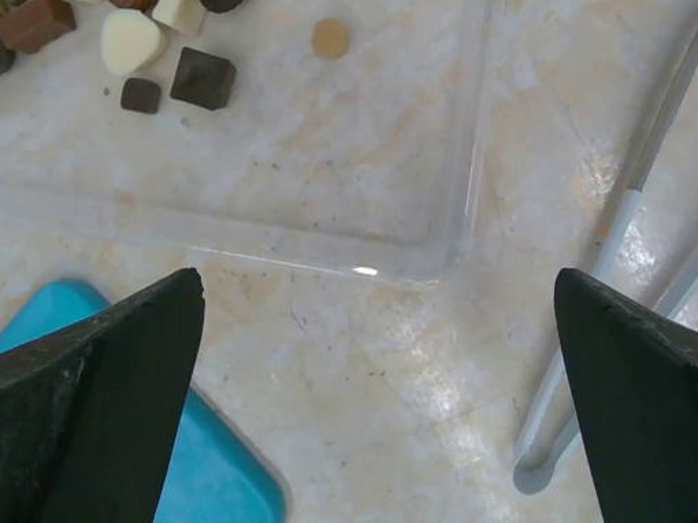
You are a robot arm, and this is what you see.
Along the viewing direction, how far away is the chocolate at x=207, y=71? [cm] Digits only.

29.6

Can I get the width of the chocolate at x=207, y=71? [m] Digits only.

0.029

